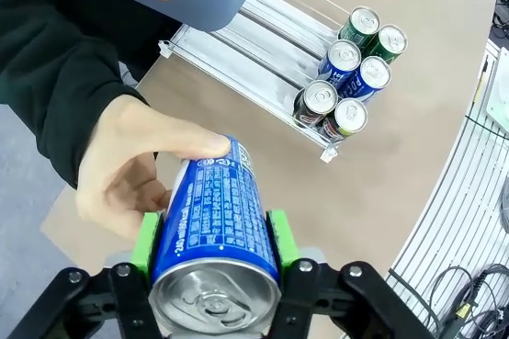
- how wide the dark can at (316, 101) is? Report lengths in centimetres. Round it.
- 5 centimetres
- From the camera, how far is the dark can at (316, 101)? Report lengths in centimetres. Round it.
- 47 centimetres
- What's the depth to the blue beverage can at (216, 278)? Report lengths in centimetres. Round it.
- 10 centimetres
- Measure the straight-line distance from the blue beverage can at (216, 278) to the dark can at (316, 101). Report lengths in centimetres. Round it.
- 41 centimetres
